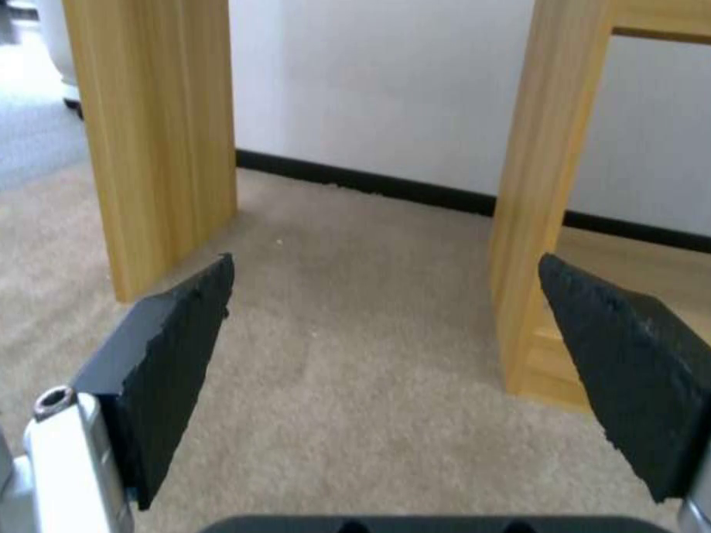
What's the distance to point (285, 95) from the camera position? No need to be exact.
approx. 113 cm
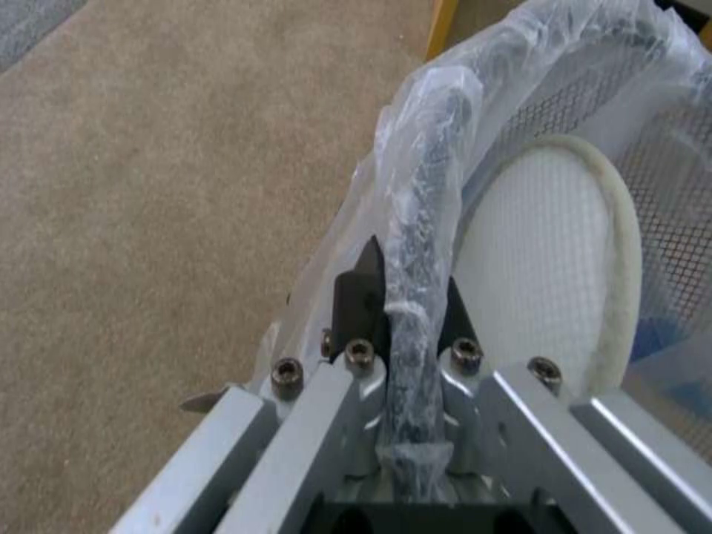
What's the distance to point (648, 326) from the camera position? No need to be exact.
approx. 19 cm
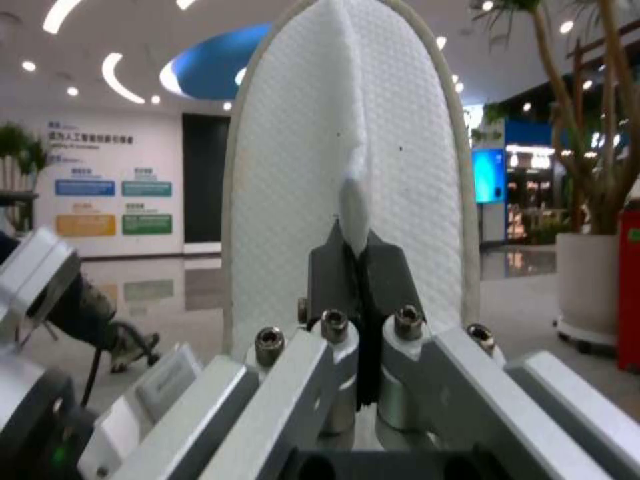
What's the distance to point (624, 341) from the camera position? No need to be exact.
approx. 147 cm
